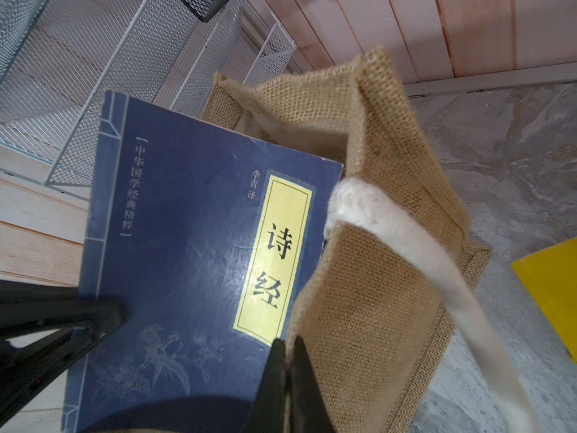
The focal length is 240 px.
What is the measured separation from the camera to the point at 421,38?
1.108ft

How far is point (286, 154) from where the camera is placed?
123 mm

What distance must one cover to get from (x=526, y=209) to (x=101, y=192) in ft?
1.08

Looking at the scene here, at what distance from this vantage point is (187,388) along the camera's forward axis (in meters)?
0.13

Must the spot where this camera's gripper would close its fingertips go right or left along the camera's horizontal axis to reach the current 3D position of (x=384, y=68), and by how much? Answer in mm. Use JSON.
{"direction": "right", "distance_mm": 28}

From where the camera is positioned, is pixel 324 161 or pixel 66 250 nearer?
pixel 324 161

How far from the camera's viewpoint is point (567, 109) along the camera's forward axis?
230mm

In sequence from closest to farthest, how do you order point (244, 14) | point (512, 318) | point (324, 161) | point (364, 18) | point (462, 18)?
point (324, 161), point (512, 318), point (462, 18), point (364, 18), point (244, 14)

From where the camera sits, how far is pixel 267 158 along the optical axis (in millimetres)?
125

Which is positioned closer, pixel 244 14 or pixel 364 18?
pixel 364 18

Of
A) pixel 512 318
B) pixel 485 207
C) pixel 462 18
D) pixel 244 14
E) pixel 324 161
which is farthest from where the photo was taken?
pixel 244 14

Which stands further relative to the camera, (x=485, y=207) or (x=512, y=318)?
(x=485, y=207)

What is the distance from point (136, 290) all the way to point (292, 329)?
0.09 metres

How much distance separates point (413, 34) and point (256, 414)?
17.33 inches

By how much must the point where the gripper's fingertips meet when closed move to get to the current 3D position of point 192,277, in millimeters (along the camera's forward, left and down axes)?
(34, 52, -19)

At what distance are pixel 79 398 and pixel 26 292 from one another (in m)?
0.06

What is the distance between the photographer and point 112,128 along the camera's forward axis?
11.4cm

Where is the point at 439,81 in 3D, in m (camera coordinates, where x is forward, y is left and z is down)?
(0.336, -0.212, -0.176)

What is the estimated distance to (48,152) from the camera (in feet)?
1.11

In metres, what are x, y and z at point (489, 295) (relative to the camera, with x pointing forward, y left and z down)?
(0.222, -0.184, 0.068)

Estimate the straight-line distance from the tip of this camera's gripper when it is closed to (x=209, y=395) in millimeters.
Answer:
62

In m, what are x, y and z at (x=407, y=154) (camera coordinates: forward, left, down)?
(0.097, -0.048, -0.023)

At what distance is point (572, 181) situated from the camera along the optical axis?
21.1cm

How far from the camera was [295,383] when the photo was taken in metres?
0.07

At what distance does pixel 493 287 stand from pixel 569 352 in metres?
0.06

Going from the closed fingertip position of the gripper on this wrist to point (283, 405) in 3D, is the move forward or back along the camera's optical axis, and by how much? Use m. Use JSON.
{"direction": "back", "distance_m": 0.032}
